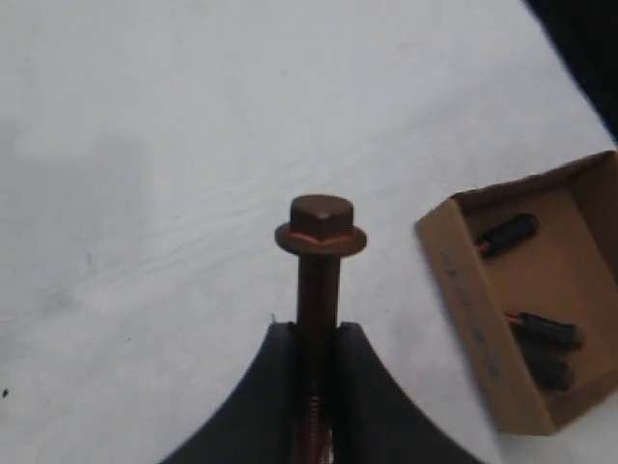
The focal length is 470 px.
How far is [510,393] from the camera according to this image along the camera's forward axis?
10.51 inches

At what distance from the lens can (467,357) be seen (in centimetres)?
29.5

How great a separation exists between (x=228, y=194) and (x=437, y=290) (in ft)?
0.48

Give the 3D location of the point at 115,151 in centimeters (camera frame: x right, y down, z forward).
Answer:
(-11.6, -3.5, 27.6)

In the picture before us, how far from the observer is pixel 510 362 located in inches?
10.23

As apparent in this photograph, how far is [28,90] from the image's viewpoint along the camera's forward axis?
0.896 ft

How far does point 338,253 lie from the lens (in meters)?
0.09

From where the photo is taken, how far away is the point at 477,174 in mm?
330

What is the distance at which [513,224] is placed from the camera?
0.31 m

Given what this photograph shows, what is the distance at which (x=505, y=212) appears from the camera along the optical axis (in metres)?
0.32

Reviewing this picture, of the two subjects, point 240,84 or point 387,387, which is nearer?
point 387,387

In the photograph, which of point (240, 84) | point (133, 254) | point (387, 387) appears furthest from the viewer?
point (240, 84)

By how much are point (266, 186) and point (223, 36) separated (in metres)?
0.10

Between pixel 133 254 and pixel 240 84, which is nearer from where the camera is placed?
pixel 133 254

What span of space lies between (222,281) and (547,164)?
0.805 ft

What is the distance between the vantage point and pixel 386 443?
6.9cm

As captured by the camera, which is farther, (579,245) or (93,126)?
(579,245)

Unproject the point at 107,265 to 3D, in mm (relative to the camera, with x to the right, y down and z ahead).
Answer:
(-113, 30, 260)

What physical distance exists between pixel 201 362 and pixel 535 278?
0.727 ft

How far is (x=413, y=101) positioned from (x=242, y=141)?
126 millimetres

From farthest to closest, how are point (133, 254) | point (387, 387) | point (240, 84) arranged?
1. point (240, 84)
2. point (133, 254)
3. point (387, 387)

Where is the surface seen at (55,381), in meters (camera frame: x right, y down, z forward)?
(-0.131, 0.086, 0.241)

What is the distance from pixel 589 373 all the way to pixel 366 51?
262 millimetres
